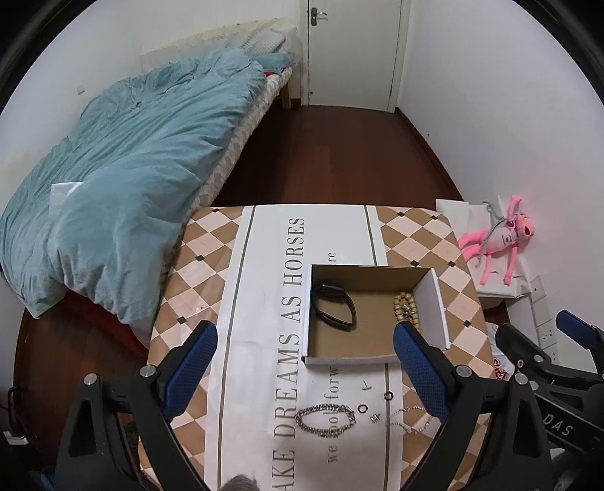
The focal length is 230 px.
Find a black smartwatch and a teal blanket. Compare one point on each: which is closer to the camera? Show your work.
Black smartwatch: pixel (330, 292), depth ≈ 32.1 cm
Teal blanket: pixel (110, 253), depth ≈ 25.8 cm
Depths: 25.8 < 32.1
Closer to the camera: teal blanket
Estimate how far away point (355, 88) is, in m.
1.695
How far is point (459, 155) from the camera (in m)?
0.987
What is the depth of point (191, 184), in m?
0.429
